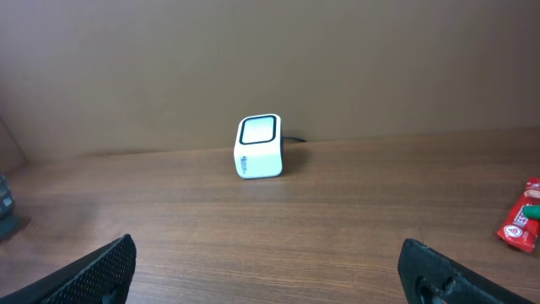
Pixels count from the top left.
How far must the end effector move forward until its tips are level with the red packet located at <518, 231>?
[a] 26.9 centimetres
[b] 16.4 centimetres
[b]
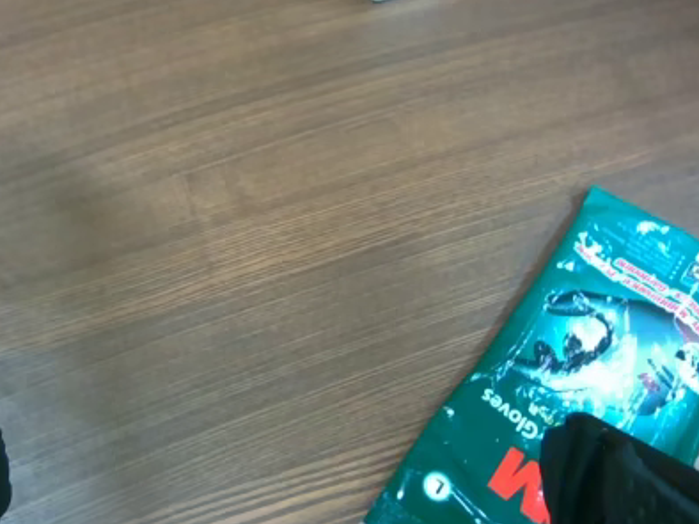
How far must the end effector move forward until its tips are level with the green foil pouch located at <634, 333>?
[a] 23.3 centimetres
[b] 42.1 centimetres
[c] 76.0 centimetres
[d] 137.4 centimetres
[a]
